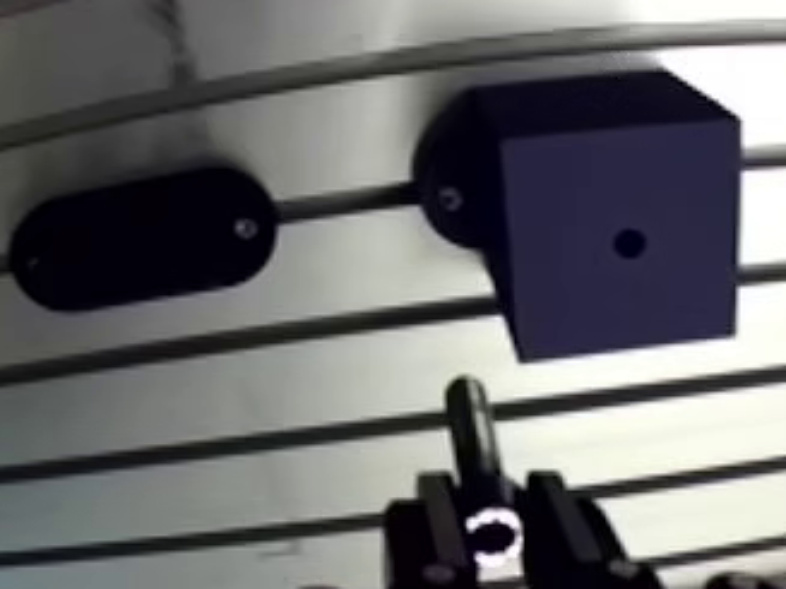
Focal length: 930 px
### Test: the black oval holder at pixel x=140, y=234 width greater than 30 mm?
Yes

### Tell me how far it is between the dark blue block at pixel x=611, y=198 and the black oval holder at pixel x=140, y=234.
166 mm

### Which is at less depth: the black oval holder at pixel x=140, y=234 or the dark blue block at pixel x=611, y=198?
The dark blue block

